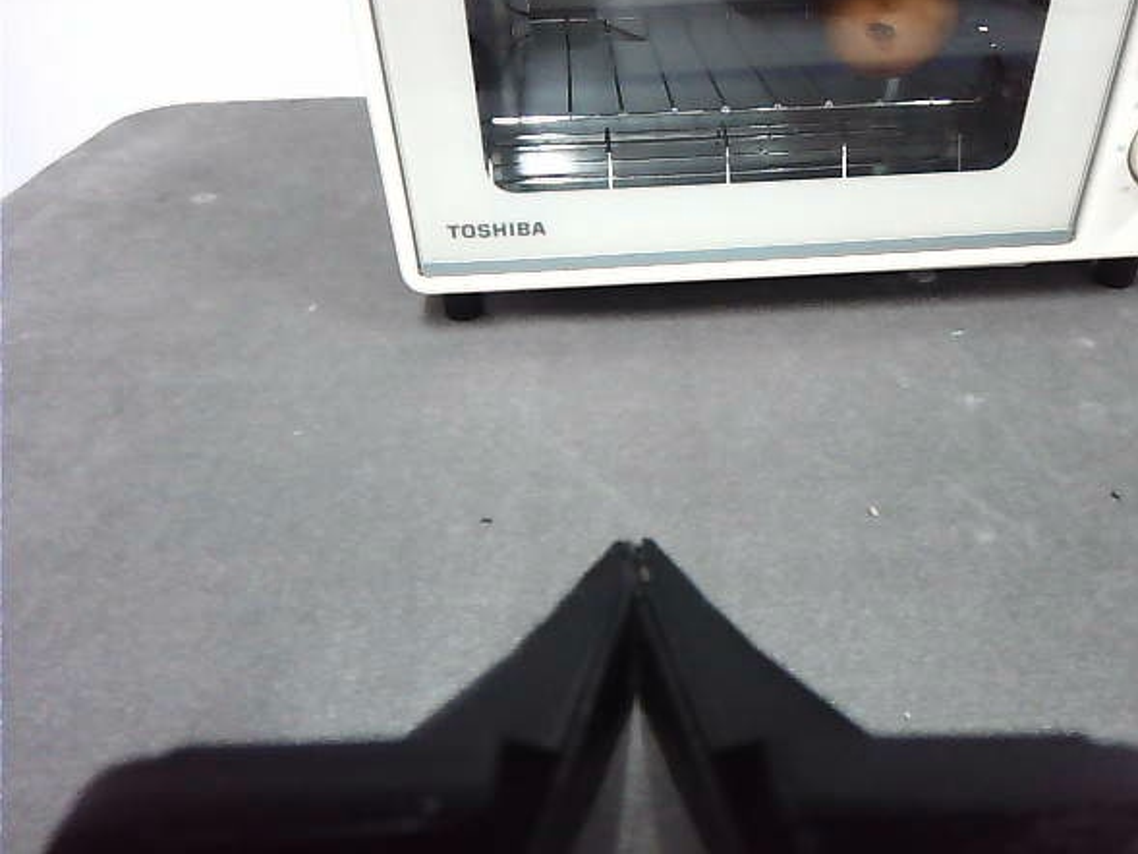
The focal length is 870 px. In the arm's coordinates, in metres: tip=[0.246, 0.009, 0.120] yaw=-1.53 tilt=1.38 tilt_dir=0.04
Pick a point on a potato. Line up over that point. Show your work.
Potato: at (885, 20)
Going straight down, the gripper lands: below the image
Offset right in the image ≈ 0.097 m
Offset up in the image ≈ 0.269 m
Image right, in the arm's axes = (cos(yaw), sin(yaw)) = (cos(-1.53), sin(-1.53)) = (0.041, -0.999)
Image up, in the arm's axes = (-sin(yaw), cos(yaw)) = (0.999, 0.041)
Move = offset right × image right + offset up × image up = 0.097 × (0.041, -0.999) + 0.269 × (0.999, 0.041) = (0.273, -0.086) m
Goal = tip + move = (0.246, 0.009) + (0.273, -0.086) = (0.519, -0.077) m
Distance to move = √(0.273² + (-0.086)²) = 0.286 m
Lined up before moving (within 0.02 m)? 0.286 ≥ 0.02, so no
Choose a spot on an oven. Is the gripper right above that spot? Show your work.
Oven: at (775, 217)
Going straight down, the gripper lands: below the image
Offset right in the image ≈ 0.061 m
Offset up in the image ≈ 0.269 m
Image right, in the arm's axes = (cos(yaw), sin(yaw)) = (cos(-1.53), sin(-1.53)) = (0.041, -0.999)
Image up, in the arm's axes = (-sin(yaw), cos(yaw)) = (0.999, 0.041)
Move = offset right × image right + offset up × image up = 0.061 × (0.041, -0.999) + 0.269 × (0.999, 0.041) = (0.271, -0.050) m
Goal = tip + move = (0.246, 0.009) + (0.271, -0.050) = (0.517, -0.041) m
Distance to move = √(0.271² + (-0.050)²) = 0.276 m
Lined up (within 0.02 m)? 0.276 ≥ 0.02, so no
